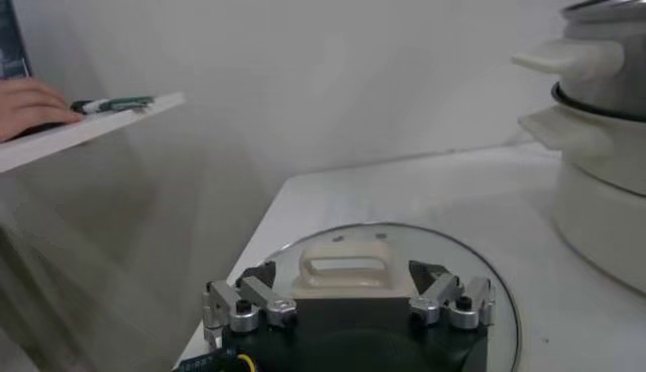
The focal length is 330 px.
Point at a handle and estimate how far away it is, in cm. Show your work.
Pixel: (581, 60)
Edges: (512, 60), (624, 60)
Apparent span = 624 − 512 = 112 px
True span ≈ 8.4 cm
Depth = focal length × true span / apparent span = 330 × 8.4 / 112 = 24.8 cm
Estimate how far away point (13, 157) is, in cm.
28.8
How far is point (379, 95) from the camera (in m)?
0.599
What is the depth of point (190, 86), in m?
0.646
